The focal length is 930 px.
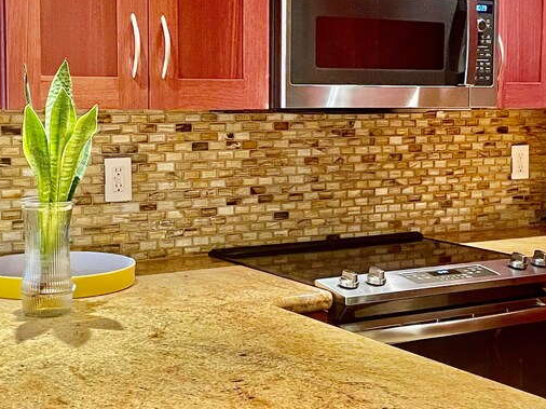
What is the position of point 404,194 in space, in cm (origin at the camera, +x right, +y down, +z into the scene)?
(42, -3, 300)

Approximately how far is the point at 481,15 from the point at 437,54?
0.20 m

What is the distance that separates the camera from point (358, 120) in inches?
113

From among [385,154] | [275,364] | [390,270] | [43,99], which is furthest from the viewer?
[385,154]

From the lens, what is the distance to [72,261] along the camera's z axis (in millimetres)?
2342

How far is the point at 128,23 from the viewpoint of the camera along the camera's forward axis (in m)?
2.15

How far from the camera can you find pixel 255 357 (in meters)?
1.64

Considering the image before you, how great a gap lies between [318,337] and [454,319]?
65 cm

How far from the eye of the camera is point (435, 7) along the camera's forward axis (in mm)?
2548

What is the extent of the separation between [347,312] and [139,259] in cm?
67

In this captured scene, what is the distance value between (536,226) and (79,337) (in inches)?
78.9

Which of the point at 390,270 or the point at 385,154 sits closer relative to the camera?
the point at 390,270

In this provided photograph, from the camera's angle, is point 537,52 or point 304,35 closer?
point 304,35

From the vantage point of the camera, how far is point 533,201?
10.8 ft

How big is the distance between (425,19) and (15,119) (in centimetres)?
112

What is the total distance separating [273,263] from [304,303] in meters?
0.40

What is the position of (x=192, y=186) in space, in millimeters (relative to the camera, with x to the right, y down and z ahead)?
(-226, -52, 2625)

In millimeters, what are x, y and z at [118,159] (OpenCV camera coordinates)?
(-415, -121, 2499)

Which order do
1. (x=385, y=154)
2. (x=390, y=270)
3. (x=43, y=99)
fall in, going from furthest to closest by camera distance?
1. (x=385, y=154)
2. (x=390, y=270)
3. (x=43, y=99)

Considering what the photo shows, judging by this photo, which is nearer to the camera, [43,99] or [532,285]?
[43,99]

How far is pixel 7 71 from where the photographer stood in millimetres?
2002

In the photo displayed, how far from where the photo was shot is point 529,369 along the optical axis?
247cm

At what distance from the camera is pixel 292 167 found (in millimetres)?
2777
